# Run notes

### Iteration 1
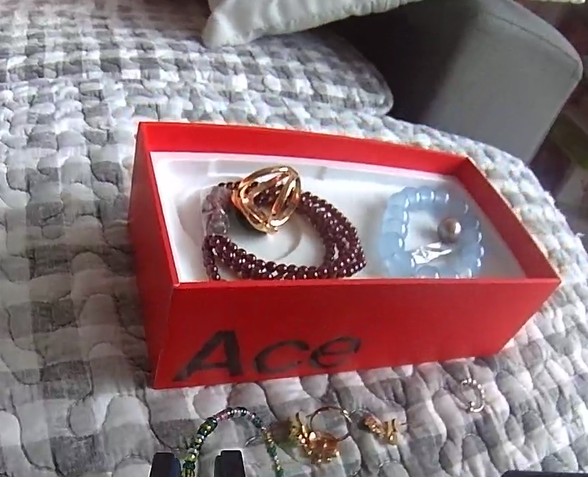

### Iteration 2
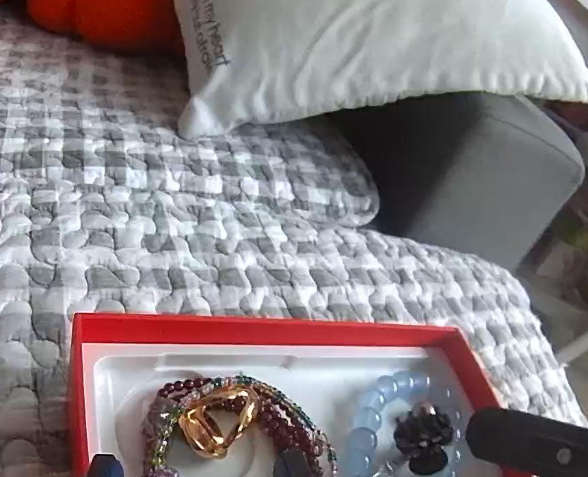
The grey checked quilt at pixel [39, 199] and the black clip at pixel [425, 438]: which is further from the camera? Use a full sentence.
Of the grey checked quilt at pixel [39, 199] and the black clip at pixel [425, 438], the one farther from the camera is the grey checked quilt.
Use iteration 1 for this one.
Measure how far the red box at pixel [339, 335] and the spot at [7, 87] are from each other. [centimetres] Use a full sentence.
Going straight from the red box at pixel [339, 335] to the spot at [7, 87] covers 28.6cm.
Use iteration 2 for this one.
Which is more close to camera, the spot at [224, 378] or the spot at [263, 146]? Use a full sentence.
In the comparison between the spot at [224, 378] and the spot at [263, 146], the closer to the camera is the spot at [224, 378].
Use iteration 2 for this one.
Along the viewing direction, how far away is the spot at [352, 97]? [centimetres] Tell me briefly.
Measured from the camera, the spot at [352, 97] is 42.7cm away.
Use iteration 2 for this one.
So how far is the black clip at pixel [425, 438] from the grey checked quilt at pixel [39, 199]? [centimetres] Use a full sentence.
The distance from the black clip at pixel [425, 438] to the grey checked quilt at pixel [39, 199] is 25.2cm.
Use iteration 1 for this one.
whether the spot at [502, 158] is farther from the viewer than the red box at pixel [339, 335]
Yes.
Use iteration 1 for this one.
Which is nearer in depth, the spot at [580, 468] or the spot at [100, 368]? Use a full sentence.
Of the spot at [580, 468] and the spot at [100, 368], the one in front from the camera's view is the spot at [100, 368].
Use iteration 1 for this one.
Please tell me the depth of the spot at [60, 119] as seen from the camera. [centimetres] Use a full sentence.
The camera sees the spot at [60, 119] at a depth of 28.0cm.
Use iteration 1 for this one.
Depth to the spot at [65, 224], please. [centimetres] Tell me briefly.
The spot at [65, 224] is at a depth of 22.0cm.
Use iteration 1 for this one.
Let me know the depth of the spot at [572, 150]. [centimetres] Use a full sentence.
The range from the camera to the spot at [572, 150] is 132.9cm.
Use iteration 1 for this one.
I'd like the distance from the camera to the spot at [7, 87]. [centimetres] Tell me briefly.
The camera is separated from the spot at [7, 87] by 30.3cm.
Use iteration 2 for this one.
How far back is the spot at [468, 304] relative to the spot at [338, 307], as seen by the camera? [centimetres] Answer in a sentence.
The depth of the spot at [468, 304] minus the depth of the spot at [338, 307] comes out to 6.6cm.
